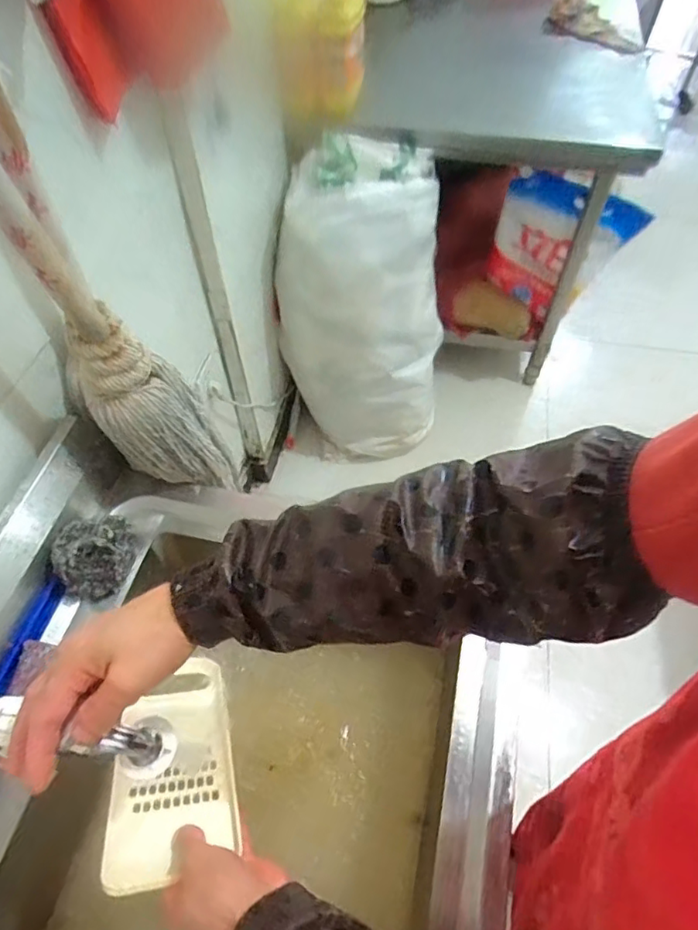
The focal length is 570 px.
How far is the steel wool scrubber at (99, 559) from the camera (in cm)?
69.4
